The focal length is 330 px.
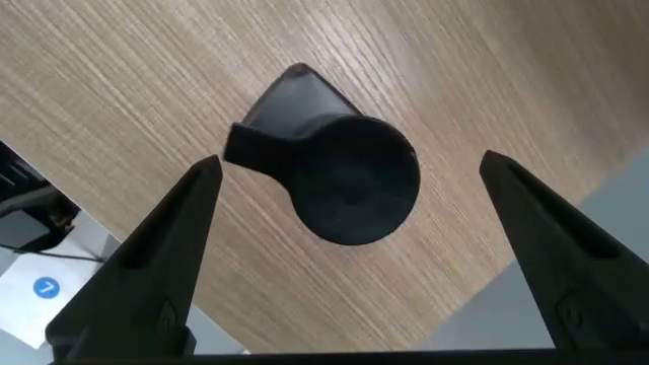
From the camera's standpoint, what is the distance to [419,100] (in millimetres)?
219

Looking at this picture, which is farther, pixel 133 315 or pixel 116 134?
pixel 116 134

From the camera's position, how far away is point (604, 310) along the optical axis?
2.58 inches

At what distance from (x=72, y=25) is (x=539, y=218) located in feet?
0.781

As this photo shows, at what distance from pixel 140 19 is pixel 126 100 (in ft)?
0.153

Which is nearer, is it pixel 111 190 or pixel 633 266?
pixel 633 266

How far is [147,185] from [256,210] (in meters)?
0.068

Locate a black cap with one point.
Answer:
[353,183]

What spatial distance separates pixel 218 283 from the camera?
0.729ft

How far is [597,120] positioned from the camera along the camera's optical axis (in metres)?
0.243

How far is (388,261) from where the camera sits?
23.8cm

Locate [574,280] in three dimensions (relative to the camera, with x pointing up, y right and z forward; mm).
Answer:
(-22, 56, 74)

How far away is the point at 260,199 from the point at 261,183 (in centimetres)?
1.1

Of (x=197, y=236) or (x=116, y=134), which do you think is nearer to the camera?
(x=197, y=236)

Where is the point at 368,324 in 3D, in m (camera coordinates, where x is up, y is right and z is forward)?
(-0.106, 0.033, 0.245)

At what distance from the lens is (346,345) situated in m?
0.245

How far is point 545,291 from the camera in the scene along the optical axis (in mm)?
86

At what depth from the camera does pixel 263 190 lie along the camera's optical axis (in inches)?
8.45
